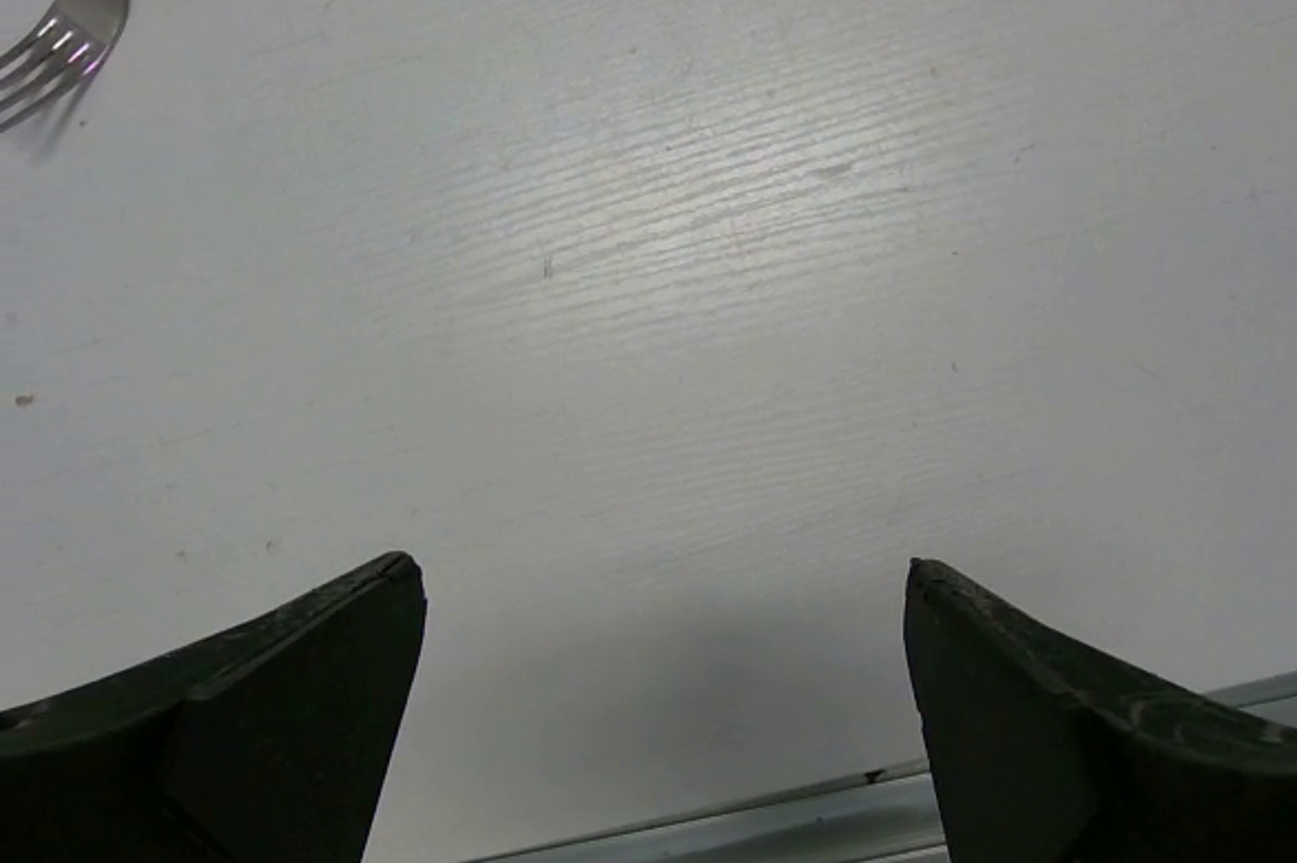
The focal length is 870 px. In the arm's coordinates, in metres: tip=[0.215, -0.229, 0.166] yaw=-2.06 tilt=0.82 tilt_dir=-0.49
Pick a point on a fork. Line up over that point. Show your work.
Fork: at (71, 38)
Spot straight below the gripper: (682, 495)
Error right in the image ≈ -0.214 m
Error up in the image ≈ 0.160 m
Image right, in the arm's axes = (cos(yaw), sin(yaw)) = (cos(-2.06), sin(-2.06)) = (-0.470, -0.883)
Image up, in the arm's axes = (-sin(yaw), cos(yaw)) = (0.883, -0.470)
Move = error right × image right + error up × image up = -0.214 × (-0.470, -0.883) + 0.160 × (0.883, -0.470) = (0.242, 0.114) m
Target = tip + move = (0.215, -0.229) + (0.242, 0.114) = (0.457, -0.115) m
Distance to move = √(0.242² + 0.114²) = 0.268 m
Lined up to begin with (within 0.02 m)? 0.268 ≥ 0.02, so no
